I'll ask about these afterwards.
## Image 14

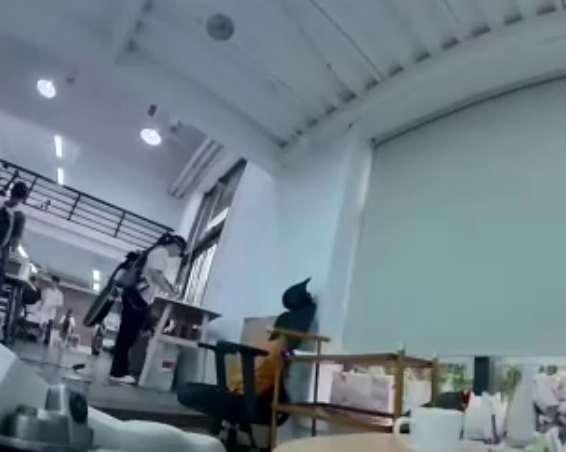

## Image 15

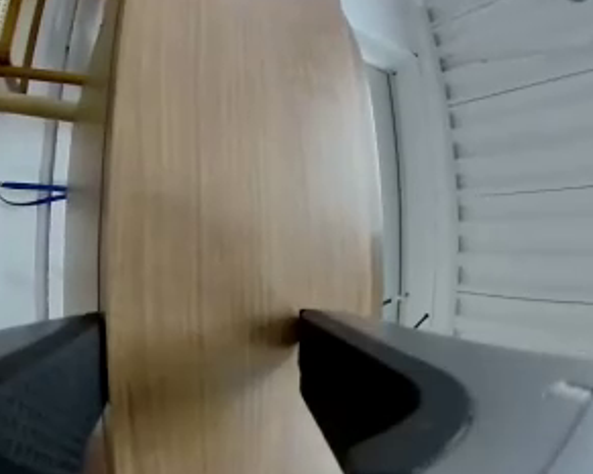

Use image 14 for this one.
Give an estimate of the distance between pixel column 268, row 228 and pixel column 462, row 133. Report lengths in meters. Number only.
1.95
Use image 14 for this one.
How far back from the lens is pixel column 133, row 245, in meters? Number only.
8.06
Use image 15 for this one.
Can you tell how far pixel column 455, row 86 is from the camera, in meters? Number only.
2.37
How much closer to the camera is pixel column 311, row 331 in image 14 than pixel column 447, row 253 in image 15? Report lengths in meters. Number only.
0.71
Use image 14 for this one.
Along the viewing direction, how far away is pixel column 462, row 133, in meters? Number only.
1.78
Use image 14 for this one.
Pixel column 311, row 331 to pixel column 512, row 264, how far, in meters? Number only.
1.25
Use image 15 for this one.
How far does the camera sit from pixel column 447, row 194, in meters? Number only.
2.37
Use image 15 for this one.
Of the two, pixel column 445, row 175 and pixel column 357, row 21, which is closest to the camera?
pixel column 357, row 21
